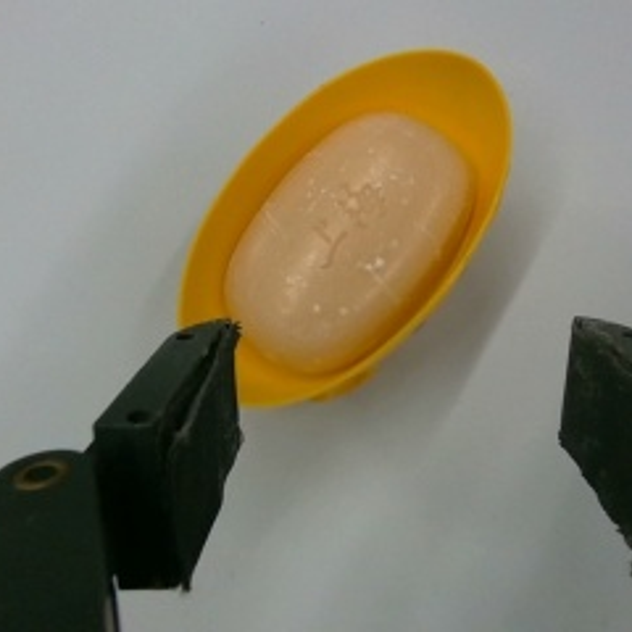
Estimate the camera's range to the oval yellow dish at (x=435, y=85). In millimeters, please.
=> approx. 194 millimeters
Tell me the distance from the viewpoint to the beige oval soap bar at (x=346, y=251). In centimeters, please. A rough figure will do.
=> approx. 18 centimeters
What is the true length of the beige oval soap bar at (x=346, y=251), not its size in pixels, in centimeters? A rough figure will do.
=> approx. 9 centimeters
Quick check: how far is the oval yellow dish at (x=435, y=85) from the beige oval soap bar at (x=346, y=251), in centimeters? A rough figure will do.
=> approx. 7 centimeters
